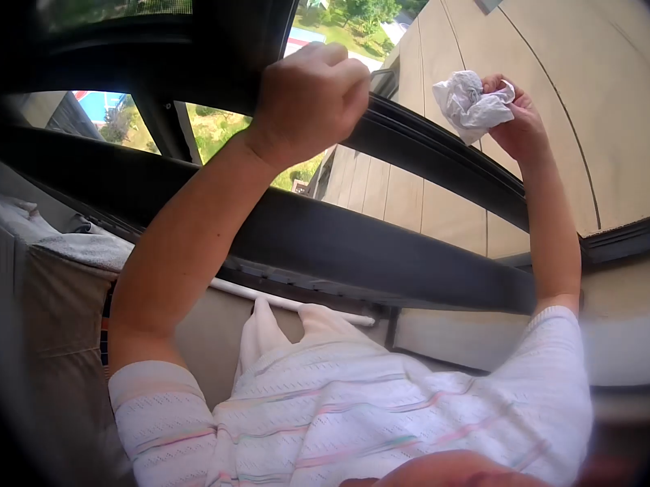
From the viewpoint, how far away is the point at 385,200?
215.9cm

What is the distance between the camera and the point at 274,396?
0.22 meters

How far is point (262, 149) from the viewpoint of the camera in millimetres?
170

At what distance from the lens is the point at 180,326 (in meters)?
0.96

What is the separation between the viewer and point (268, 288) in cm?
111.9

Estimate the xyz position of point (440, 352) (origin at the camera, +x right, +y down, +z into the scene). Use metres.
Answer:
(0.458, 0.450, 0.868)

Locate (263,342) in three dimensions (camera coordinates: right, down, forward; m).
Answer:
(-0.139, 0.220, 0.515)

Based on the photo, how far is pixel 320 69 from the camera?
0.452ft

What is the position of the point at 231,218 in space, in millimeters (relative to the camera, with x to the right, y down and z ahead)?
(-71, -18, 181)

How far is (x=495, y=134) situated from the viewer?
23.0cm

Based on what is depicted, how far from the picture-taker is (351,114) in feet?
0.57

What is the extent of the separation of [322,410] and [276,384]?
3.11 inches

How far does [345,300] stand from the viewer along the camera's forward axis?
49.17 inches
